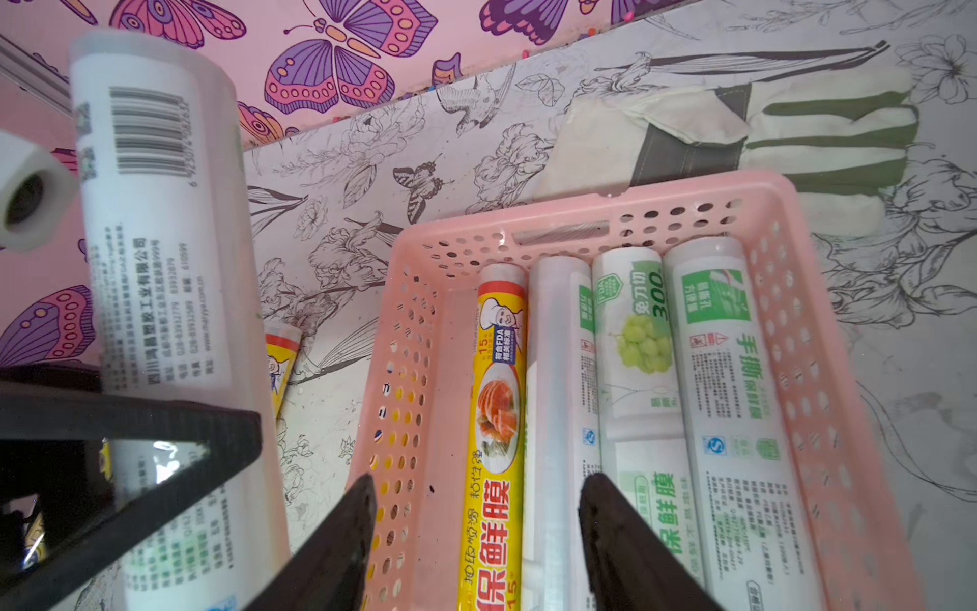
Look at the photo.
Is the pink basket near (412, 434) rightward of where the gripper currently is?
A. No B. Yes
A.
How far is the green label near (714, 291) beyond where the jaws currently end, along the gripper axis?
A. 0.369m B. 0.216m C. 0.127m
C.
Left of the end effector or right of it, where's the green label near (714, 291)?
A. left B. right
B.
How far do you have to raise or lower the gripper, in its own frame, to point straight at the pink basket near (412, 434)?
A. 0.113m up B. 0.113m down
B.
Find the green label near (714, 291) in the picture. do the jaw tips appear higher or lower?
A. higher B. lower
B.
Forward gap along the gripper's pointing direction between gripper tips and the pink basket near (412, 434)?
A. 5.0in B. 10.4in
A.
